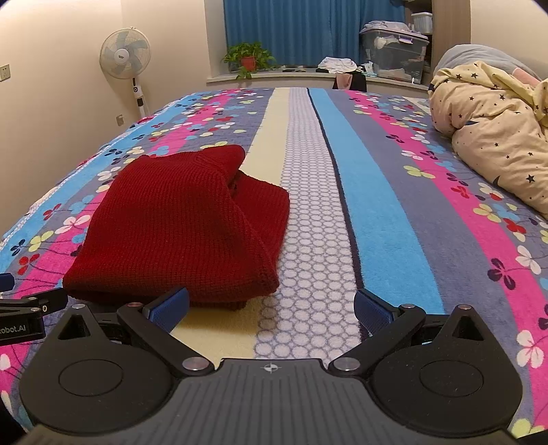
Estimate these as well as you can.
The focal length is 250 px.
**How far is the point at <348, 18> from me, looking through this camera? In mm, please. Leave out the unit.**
1780

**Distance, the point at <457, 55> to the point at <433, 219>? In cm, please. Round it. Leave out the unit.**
84

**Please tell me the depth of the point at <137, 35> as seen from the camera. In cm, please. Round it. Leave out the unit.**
128

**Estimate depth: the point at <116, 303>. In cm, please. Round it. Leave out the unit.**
25

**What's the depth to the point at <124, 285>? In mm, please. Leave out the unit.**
226

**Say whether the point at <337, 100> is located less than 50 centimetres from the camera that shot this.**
No.

